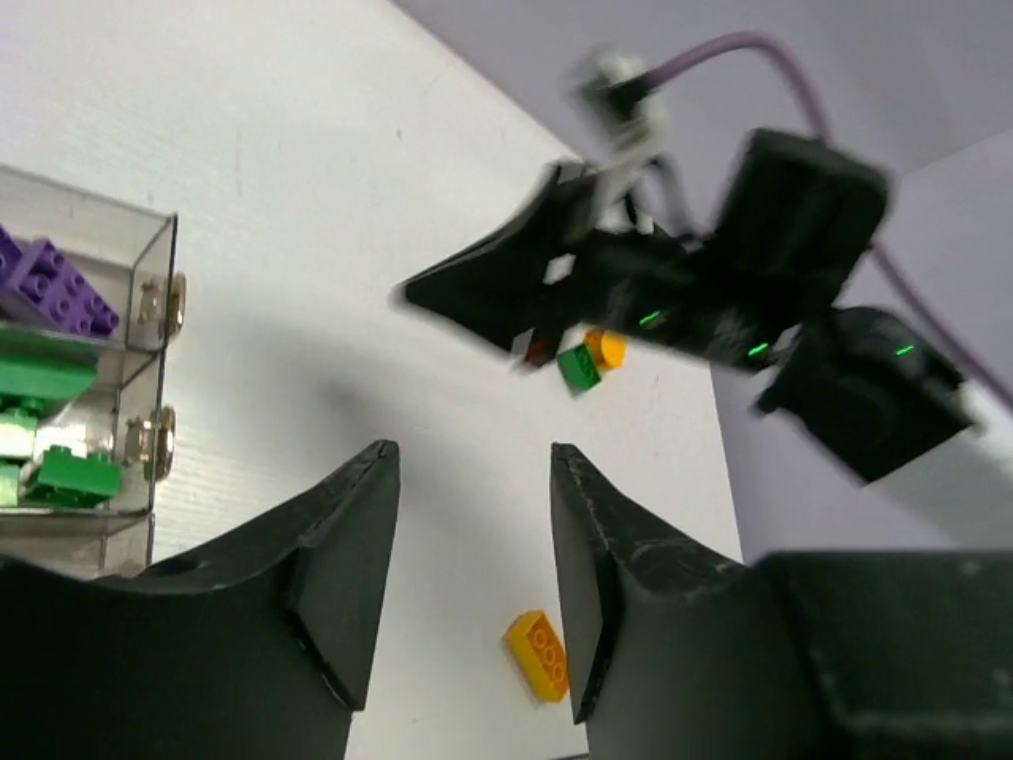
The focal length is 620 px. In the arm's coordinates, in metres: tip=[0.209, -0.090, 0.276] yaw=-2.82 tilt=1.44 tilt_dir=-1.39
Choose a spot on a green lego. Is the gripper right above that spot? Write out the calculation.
Green lego: at (65, 482)
Spot straight below the gripper: (104, 589)
Offset right in the image ≈ -0.039 m
Offset up in the image ≈ 0.035 m
Image right, in the arm's axes = (cos(yaw), sin(yaw)) = (cos(-2.82), sin(-2.82)) = (-0.949, -0.316)
Image up, in the arm's axes = (-sin(yaw), cos(yaw)) = (0.316, -0.949)
Move = offset right · image right + offset up · image up = -0.039 · (-0.949, -0.316) + 0.035 · (0.316, -0.949) = (0.048, -0.021) m
Goal = tip + move = (0.209, -0.090) + (0.048, -0.021) = (0.257, -0.111) m
Distance to move = √(0.048² + (-0.021)²) = 0.052 m
Lined up (within 0.02 m)? 0.052 ≥ 0.02, so no
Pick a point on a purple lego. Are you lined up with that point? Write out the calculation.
Purple lego: at (43, 292)
Spot straight below the gripper: (104, 589)
Offset right in the image ≈ -0.075 m
Offset up in the image ≈ 0.121 m
Image right, in the arm's axes = (cos(yaw), sin(yaw)) = (cos(-2.82), sin(-2.82)) = (-0.949, -0.316)
Image up, in the arm's axes = (-sin(yaw), cos(yaw)) = (0.316, -0.949)
Move = offset right · image right + offset up · image up = -0.075 · (-0.949, -0.316) + 0.121 · (0.316, -0.949) = (0.109, -0.091) m
Goal = tip + move = (0.209, -0.090) + (0.109, -0.091) = (0.318, -0.181) m
Distance to move = √(0.109² + (-0.091)²) = 0.142 m
Lined up (within 0.02 m)? 0.142 ≥ 0.02, so no
